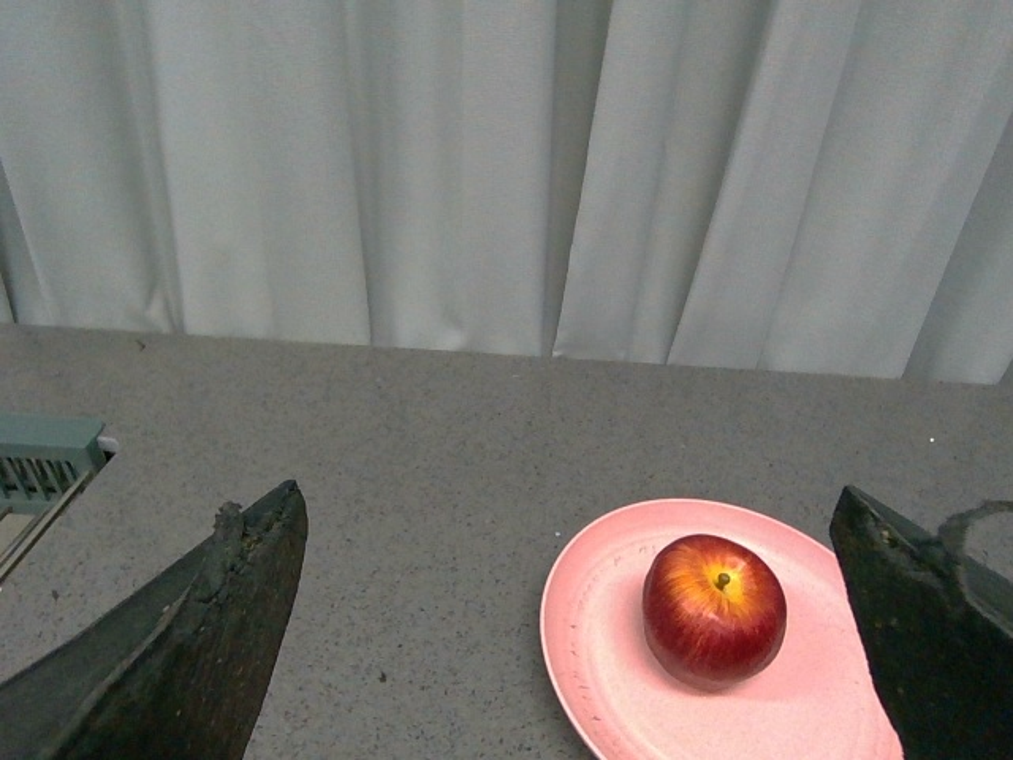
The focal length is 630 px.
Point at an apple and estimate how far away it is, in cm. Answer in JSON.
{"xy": [713, 608], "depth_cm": 33.8}
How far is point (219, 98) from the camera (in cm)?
56.4
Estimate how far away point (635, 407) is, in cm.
62.5
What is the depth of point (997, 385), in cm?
71.2
